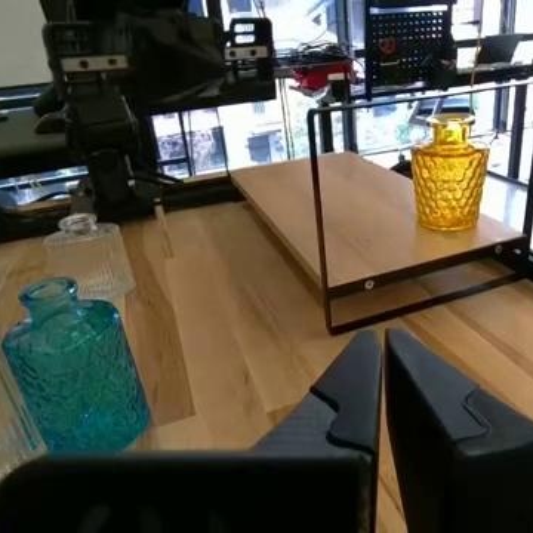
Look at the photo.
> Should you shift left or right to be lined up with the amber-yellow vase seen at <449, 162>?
right
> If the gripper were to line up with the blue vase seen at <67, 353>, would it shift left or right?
left
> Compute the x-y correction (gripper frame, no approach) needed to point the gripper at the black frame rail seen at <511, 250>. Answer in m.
right 0.160 meters, then down 0.093 meters
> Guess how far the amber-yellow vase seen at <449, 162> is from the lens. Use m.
~0.428 meters
